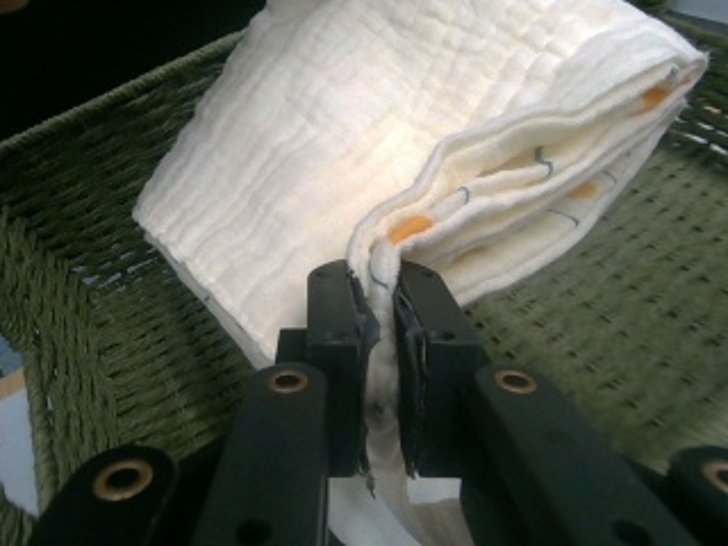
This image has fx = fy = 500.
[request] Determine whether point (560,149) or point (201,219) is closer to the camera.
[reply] point (560,149)
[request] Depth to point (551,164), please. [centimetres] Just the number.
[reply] 11.8
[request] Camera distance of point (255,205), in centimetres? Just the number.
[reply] 14.2
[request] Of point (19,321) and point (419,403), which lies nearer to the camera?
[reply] point (419,403)
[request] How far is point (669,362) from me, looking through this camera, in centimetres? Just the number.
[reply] 22.8
